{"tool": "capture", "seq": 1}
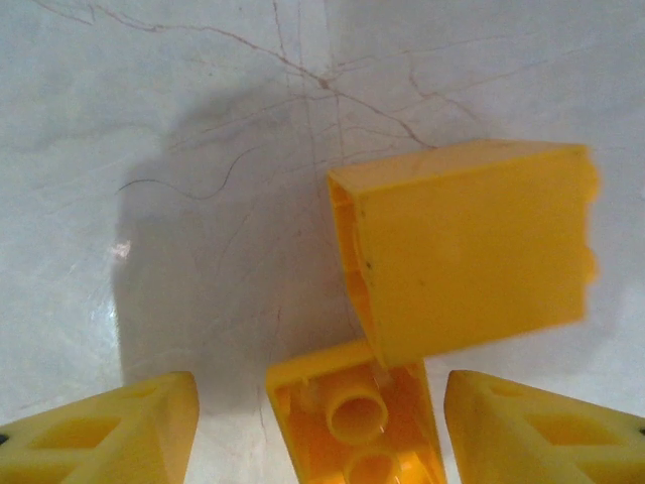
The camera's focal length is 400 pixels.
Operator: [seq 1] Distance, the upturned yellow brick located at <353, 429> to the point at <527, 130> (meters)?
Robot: 0.078 m
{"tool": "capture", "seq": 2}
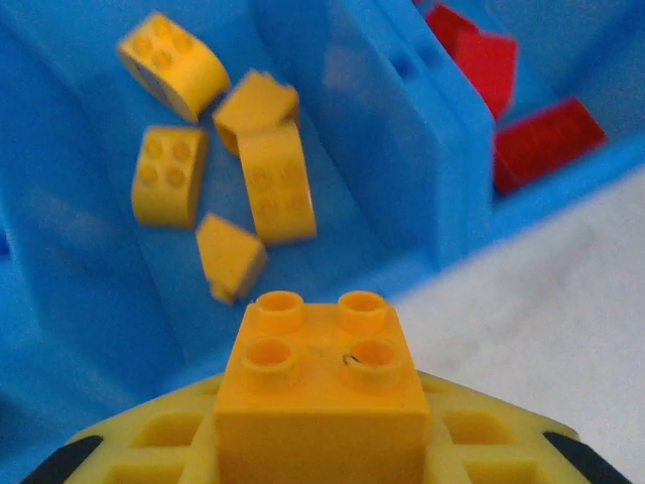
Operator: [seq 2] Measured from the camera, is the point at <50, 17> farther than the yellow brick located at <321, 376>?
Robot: Yes
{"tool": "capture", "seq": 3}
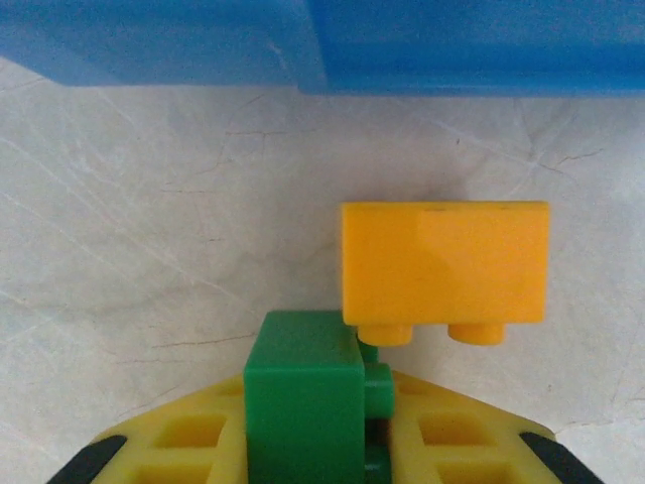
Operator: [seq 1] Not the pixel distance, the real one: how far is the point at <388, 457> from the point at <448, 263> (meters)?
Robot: 0.050 m
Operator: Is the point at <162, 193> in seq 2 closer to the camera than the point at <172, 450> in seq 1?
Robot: No
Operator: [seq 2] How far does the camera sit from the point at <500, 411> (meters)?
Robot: 0.066 m
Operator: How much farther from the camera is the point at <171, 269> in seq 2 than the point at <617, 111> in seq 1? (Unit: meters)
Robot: 0.132 m
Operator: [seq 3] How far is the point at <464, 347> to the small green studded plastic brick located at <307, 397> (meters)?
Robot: 0.047 m
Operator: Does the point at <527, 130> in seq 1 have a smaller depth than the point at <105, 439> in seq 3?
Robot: No
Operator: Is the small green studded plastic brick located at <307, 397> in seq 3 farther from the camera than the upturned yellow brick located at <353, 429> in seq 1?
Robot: No
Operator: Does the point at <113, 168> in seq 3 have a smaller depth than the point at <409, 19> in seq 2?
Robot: Yes
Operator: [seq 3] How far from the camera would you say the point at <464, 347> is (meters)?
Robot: 0.093 m
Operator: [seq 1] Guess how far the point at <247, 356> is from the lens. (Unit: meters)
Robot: 0.099 m
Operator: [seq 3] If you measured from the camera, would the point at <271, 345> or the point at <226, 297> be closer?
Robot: The point at <271, 345>
